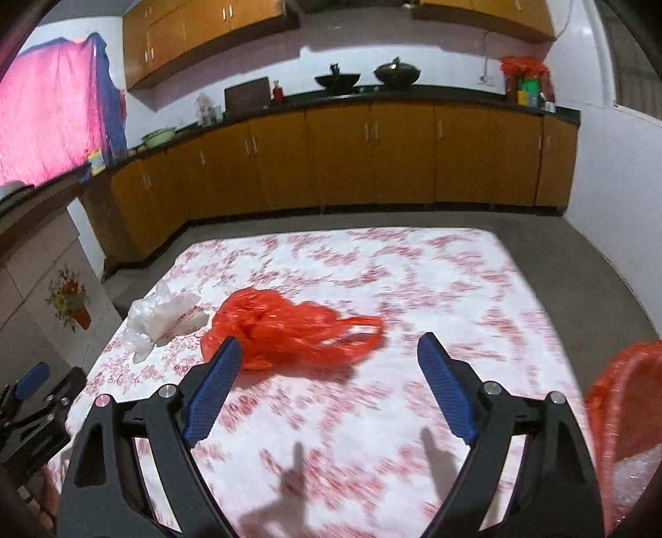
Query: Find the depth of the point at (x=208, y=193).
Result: About 5.5 ft from the camera.
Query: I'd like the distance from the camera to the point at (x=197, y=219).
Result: The depth is 6.1 ft.
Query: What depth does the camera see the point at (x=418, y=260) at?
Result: Roughly 1.0 ft.
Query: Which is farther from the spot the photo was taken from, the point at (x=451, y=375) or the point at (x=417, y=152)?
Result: It would be the point at (x=417, y=152).
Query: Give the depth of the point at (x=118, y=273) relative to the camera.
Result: Depth: 4.9 ft.
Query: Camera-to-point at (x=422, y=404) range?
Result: About 0.5 ft.
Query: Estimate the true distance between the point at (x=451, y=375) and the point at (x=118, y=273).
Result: 7.3 ft
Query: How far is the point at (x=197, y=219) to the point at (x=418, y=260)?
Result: Around 6.5 ft, point to point.
